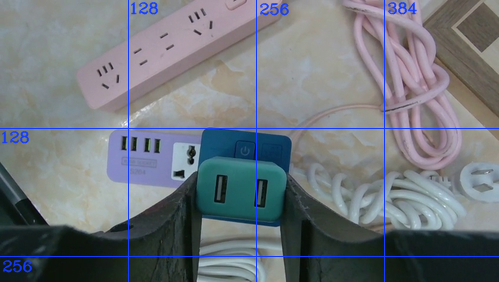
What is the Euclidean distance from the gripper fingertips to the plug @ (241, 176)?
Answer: 0.03 m.
